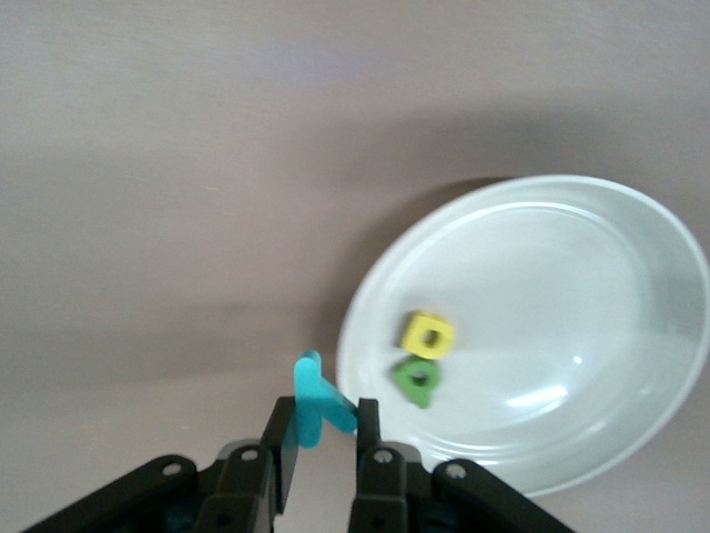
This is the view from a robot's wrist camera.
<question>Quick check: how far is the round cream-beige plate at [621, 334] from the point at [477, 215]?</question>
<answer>120 millimetres.</answer>
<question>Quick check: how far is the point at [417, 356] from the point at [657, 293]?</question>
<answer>134 millimetres.</answer>
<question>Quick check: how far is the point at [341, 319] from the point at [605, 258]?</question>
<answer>146 millimetres.</answer>
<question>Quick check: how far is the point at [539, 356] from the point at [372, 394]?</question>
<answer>101 millimetres.</answer>
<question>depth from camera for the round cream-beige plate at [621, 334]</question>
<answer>247 millimetres.</answer>
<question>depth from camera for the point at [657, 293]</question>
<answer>231 millimetres.</answer>
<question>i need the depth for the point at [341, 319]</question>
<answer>237 millimetres.</answer>
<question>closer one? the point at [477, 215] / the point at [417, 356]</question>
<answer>The point at [477, 215].</answer>
